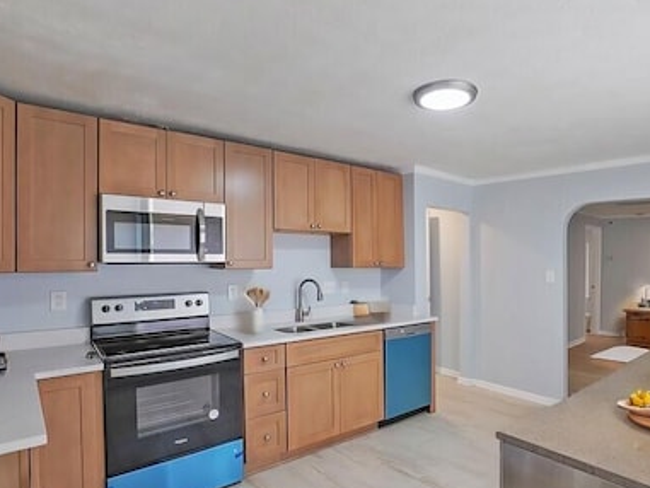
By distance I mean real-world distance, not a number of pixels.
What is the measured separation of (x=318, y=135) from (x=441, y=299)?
3.13 meters

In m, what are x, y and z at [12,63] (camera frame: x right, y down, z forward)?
(-1.41, -0.80, 2.10)

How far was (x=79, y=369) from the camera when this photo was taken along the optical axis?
2198 millimetres

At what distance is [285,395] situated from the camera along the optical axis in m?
2.97

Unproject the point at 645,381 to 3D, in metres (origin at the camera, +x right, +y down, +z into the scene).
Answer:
(1.56, 0.67, 2.01)

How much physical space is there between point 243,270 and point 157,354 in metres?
1.15

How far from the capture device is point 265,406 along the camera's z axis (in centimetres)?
287

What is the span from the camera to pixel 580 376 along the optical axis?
207 inches

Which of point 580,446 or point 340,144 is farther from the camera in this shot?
point 340,144

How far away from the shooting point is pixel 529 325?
4335 millimetres

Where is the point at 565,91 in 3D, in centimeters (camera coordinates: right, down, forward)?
(126, -79, 230)

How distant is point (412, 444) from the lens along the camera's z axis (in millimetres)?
3272

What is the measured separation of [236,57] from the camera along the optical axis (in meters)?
1.98

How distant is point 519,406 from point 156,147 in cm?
391

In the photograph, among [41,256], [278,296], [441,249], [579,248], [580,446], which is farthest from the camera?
[579,248]

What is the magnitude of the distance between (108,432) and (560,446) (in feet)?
7.06

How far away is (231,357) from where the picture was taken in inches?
106

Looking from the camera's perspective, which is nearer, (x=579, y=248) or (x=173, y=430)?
(x=173, y=430)

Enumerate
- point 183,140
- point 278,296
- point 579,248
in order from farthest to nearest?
point 579,248 > point 278,296 > point 183,140

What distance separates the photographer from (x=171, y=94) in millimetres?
2420

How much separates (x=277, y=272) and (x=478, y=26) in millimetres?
2460

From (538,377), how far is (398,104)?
10.6ft

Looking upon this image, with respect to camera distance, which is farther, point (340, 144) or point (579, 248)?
point (579, 248)
